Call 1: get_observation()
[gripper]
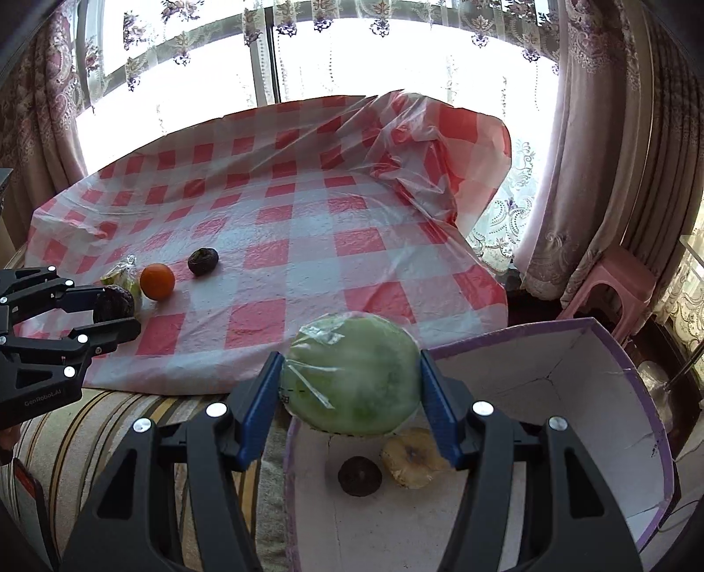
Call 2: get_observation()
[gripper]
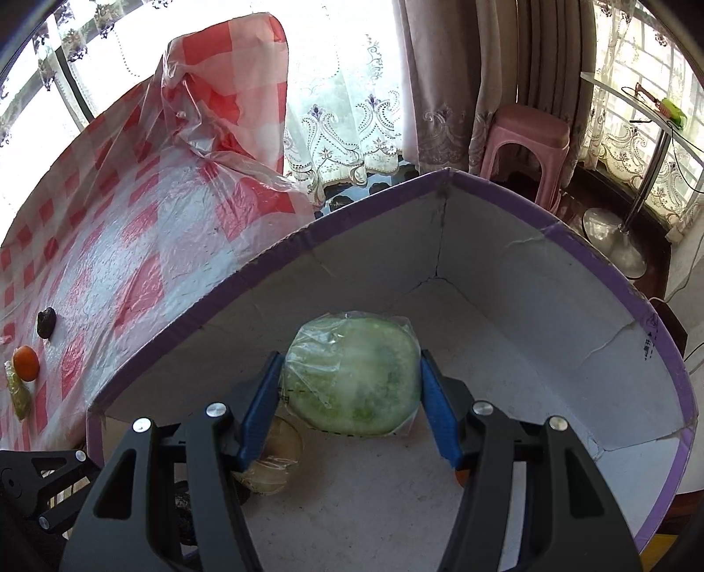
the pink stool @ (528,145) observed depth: 0.646 m
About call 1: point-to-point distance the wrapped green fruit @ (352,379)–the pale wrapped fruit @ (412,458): 0.166 m
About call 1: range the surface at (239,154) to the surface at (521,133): 0.898 m
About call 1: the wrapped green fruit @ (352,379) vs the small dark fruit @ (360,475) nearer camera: the wrapped green fruit
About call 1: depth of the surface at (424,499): 0.197 m
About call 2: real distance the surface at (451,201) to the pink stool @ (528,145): 0.804 m
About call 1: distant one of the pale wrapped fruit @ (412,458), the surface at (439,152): the surface at (439,152)
